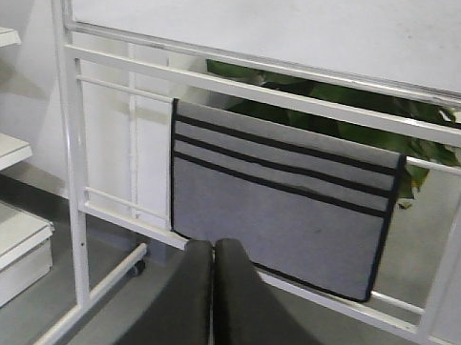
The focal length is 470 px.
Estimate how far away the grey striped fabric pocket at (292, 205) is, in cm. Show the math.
True size: about 38.7 cm
Edge pixels: (171, 176), (387, 229)
Size in pixels = sqrt((387 - 171)^2 + (229 - 176)^2) = 222 px
Distance = focal length * true size / size in pixels = 470 * 38.7 / 222 = 81.9 cm
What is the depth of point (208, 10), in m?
0.735
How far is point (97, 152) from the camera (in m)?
1.412
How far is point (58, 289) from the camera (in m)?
1.331
